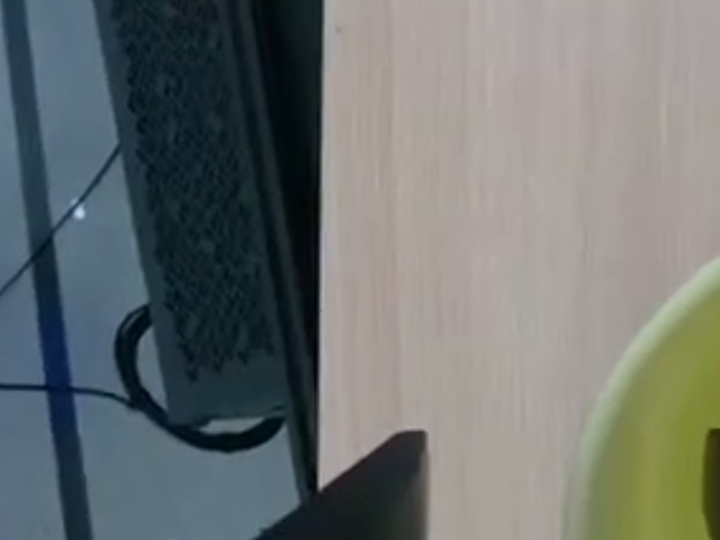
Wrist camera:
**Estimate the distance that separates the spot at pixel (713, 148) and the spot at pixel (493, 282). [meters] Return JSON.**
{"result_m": 0.06}

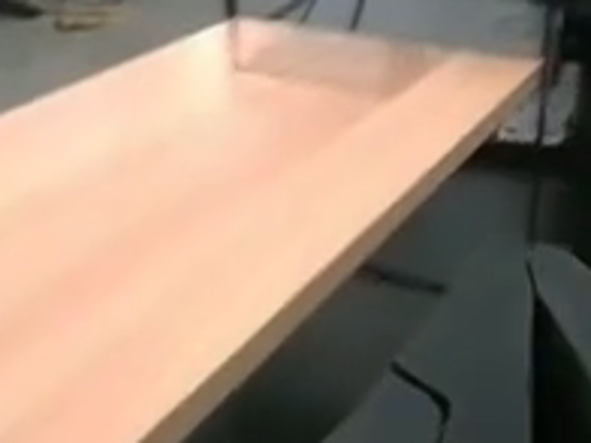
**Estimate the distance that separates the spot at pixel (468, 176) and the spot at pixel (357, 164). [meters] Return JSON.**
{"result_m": 0.35}

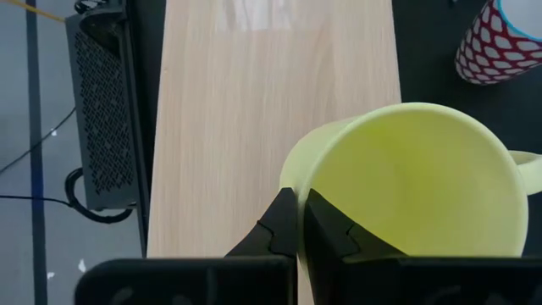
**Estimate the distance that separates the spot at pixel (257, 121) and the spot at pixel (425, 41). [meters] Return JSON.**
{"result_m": 0.28}

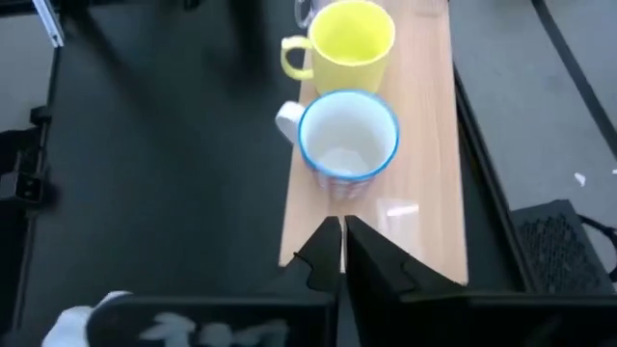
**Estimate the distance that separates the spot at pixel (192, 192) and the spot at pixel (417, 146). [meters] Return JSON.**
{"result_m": 0.36}

